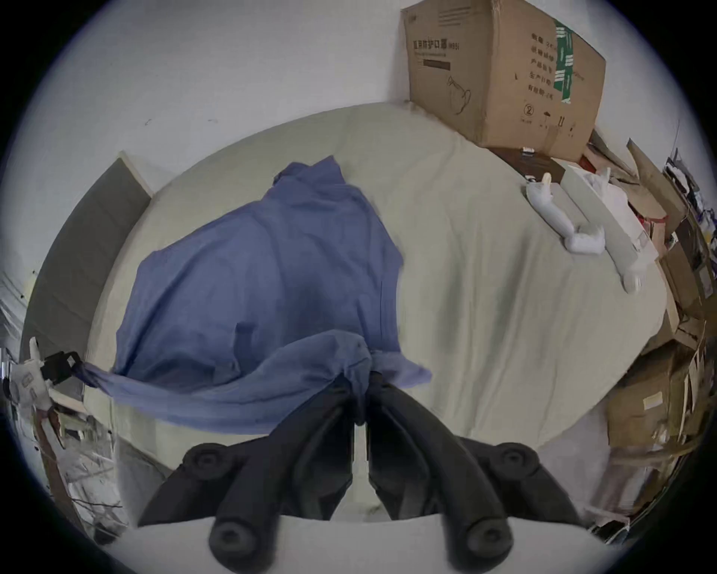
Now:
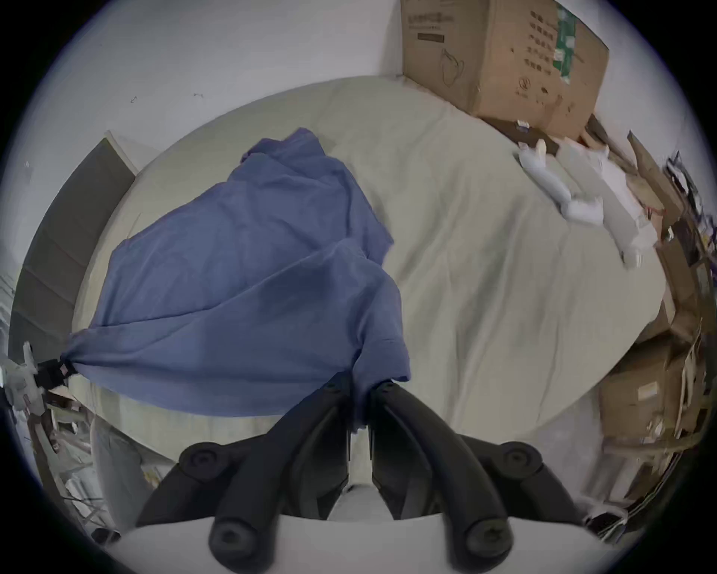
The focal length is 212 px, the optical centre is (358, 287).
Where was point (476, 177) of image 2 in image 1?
[488, 215]
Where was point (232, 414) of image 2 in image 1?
hidden
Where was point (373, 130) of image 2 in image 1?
[391, 166]
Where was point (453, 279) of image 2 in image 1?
[469, 318]
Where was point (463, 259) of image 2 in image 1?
[478, 299]
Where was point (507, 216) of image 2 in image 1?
[515, 253]
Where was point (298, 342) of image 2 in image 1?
hidden
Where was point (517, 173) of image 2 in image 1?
[524, 206]
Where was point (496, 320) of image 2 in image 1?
[505, 351]
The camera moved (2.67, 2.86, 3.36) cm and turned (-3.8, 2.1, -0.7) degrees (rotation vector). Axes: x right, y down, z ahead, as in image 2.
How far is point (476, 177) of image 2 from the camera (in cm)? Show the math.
In image 1: (488, 215)
Lens distortion: too large to triangulate
Depth by eye: about 25.2 cm
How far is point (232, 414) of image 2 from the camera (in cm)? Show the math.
In image 1: hidden, so can't triangulate
Depth by eye: about 14.6 cm
